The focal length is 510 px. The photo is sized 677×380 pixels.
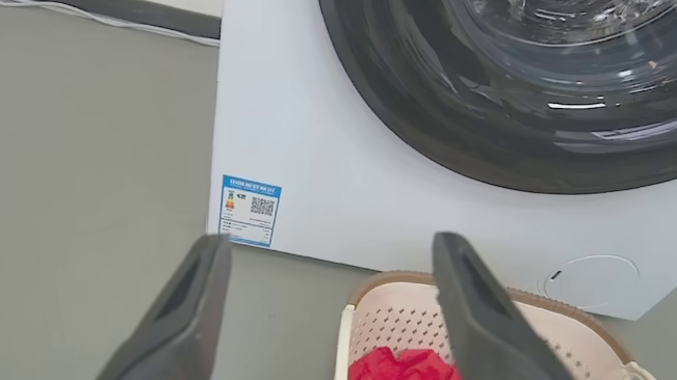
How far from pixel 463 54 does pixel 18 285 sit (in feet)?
1.797

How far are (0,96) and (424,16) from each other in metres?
0.707

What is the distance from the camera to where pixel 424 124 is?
501 mm

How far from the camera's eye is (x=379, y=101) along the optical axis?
497 mm

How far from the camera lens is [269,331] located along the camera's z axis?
607mm

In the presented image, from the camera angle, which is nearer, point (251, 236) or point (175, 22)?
point (251, 236)

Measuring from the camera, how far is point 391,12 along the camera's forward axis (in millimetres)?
453

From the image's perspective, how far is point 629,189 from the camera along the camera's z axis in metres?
0.514

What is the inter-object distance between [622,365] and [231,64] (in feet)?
1.647

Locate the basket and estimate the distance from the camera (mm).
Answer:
(404,323), 577 mm

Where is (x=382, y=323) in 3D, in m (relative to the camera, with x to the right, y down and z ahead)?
(0.049, 0.151, 0.572)

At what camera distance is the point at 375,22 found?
18.03 inches

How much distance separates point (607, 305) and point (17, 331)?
2.278ft

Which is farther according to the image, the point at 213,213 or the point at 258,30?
the point at 213,213

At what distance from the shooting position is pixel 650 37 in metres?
0.479

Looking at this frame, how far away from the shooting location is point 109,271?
0.623m

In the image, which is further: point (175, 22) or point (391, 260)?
point (175, 22)

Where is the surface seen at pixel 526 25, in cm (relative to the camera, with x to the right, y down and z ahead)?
(17.5, -15.4, 47.9)
